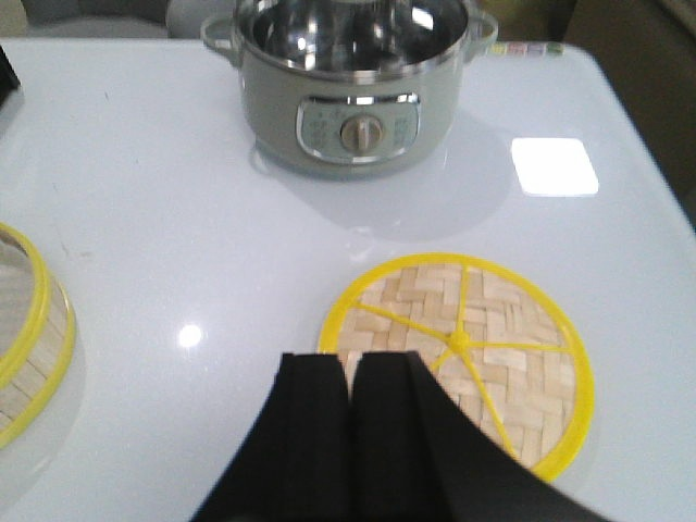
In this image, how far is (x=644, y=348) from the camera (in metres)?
0.475

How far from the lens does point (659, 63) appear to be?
3.883 ft

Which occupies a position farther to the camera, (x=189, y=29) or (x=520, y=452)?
(x=189, y=29)

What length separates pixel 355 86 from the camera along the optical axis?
0.484 metres

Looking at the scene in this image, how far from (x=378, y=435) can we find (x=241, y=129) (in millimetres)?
595

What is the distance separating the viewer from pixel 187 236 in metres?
0.537

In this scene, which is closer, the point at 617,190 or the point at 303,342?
the point at 303,342

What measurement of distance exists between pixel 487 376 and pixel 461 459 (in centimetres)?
35.6

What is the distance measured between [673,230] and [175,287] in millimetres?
505

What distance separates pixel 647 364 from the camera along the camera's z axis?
46.5cm

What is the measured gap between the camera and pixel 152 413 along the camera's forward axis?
0.425 m

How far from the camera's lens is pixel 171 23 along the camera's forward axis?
0.786 metres

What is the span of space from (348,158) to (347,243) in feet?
0.279

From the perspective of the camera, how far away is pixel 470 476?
0.239ft

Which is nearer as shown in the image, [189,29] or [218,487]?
[218,487]

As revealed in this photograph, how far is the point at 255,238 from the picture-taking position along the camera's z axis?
53.8cm

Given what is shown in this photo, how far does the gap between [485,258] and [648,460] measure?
0.215 metres

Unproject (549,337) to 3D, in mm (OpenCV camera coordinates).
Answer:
(171, 75, 450)

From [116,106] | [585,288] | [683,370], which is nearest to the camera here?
[683,370]

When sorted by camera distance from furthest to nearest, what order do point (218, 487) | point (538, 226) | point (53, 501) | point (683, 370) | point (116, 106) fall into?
point (116, 106)
point (538, 226)
point (683, 370)
point (53, 501)
point (218, 487)

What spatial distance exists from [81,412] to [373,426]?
405 millimetres

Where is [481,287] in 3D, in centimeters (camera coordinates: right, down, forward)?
(12.1, 3.5, 47.6)

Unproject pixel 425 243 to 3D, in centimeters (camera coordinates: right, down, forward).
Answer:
(8.2, -0.5, 54.2)
